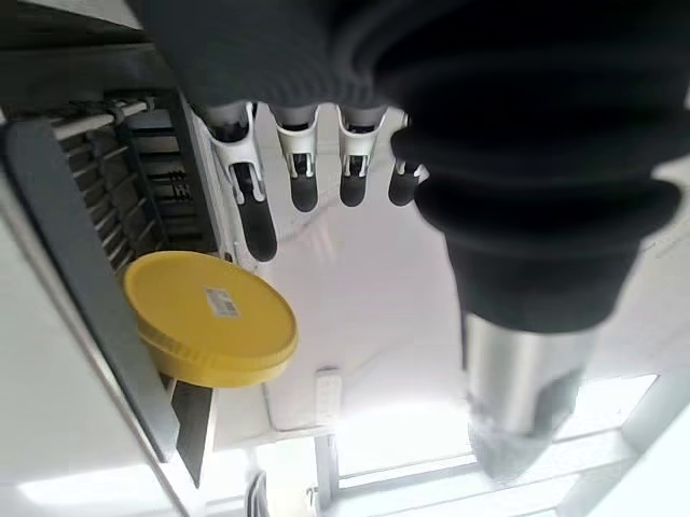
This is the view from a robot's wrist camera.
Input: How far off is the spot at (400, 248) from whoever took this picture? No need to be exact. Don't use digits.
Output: seventy-six centimetres
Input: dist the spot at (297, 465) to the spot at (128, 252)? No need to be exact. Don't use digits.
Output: one hundred centimetres
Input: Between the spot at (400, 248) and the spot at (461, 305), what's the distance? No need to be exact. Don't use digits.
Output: seventy centimetres
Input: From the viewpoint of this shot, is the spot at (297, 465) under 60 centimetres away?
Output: no
